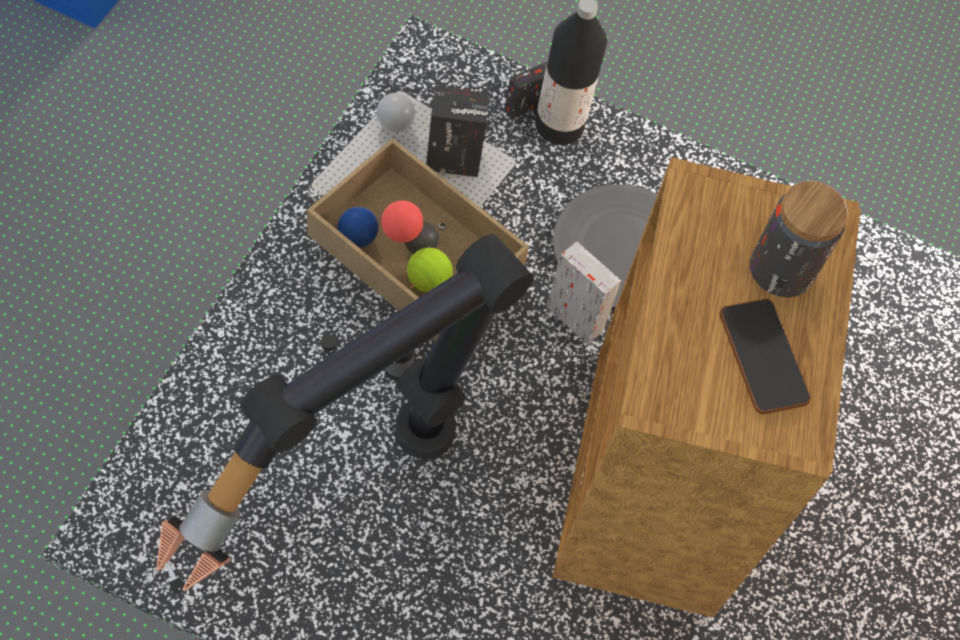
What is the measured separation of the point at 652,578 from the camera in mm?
1959

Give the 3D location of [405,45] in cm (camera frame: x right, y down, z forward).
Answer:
(-13.4, -49.3, 249.8)

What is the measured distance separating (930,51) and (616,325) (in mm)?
2182

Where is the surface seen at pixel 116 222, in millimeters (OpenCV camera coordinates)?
(-866, -232, 3311)

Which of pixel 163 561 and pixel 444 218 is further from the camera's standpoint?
pixel 444 218

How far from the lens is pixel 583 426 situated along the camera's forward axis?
216.9 cm

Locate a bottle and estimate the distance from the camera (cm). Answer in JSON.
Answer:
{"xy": [571, 75], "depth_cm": 225.8}

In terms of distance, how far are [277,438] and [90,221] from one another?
169.6cm

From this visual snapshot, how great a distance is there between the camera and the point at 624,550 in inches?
74.49

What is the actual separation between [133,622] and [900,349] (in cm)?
162.2

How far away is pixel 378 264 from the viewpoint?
218.6 centimetres

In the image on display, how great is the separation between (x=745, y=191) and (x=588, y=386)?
55.3cm

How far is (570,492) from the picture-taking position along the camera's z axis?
6.913ft

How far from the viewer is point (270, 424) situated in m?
1.80

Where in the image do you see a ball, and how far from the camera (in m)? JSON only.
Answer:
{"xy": [402, 221], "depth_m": 2.186}

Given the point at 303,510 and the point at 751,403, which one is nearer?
the point at 751,403

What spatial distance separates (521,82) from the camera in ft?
7.78

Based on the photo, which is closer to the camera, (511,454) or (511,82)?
(511,454)

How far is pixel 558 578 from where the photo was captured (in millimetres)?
2045
